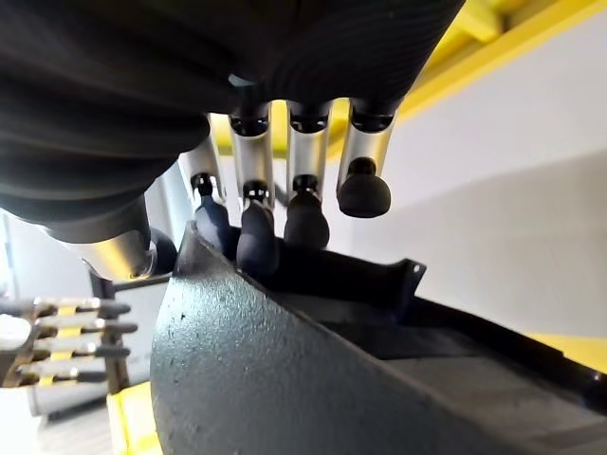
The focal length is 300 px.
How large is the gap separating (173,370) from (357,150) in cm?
11.4

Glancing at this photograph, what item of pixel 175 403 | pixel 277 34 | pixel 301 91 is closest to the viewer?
pixel 277 34

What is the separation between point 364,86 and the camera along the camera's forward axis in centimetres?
8.2

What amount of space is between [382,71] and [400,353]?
0.086 metres

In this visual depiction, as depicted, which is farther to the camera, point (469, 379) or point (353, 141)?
point (353, 141)

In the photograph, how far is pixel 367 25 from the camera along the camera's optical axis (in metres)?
0.062

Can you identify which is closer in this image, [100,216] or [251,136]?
[100,216]

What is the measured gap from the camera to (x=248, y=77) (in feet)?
0.220

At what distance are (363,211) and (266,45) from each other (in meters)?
0.080

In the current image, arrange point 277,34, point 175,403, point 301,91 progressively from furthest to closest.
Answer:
point 175,403
point 301,91
point 277,34

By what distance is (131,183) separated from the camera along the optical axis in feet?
0.248

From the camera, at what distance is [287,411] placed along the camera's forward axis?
0.249 feet

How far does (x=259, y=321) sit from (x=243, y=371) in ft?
0.054

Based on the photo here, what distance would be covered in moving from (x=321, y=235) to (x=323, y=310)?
0.031 meters

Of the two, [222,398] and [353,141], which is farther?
[353,141]

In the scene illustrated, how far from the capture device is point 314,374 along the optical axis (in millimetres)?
64

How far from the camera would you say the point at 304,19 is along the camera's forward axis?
5.8 cm

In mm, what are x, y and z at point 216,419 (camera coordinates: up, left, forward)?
(-57, 23, 96)

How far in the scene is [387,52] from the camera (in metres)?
0.071

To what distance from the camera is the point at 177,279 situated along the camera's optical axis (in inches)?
4.45

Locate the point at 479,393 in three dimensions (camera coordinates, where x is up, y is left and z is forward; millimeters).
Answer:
(-44, -55, 87)

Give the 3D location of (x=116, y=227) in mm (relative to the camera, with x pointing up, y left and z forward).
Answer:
(6, 64, 111)
